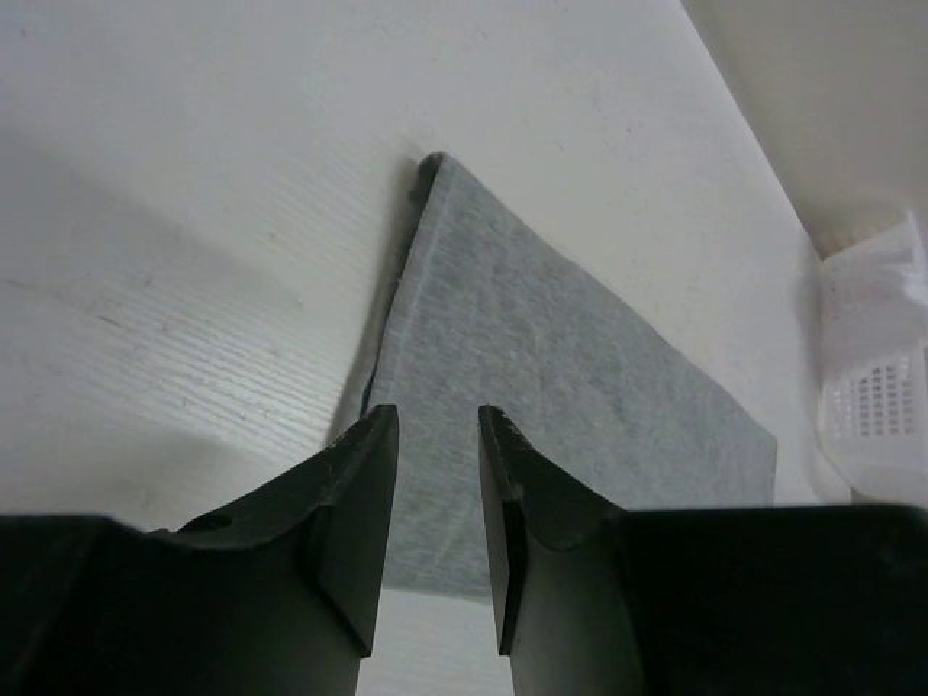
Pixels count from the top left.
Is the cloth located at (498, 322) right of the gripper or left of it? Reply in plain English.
For alignment with the cloth located at (498, 322), the direction of travel is right.
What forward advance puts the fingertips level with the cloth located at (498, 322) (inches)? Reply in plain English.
Depth-wise, along the approach, the cloth located at (498, 322) lies in front of the fingers by 4.1 inches.
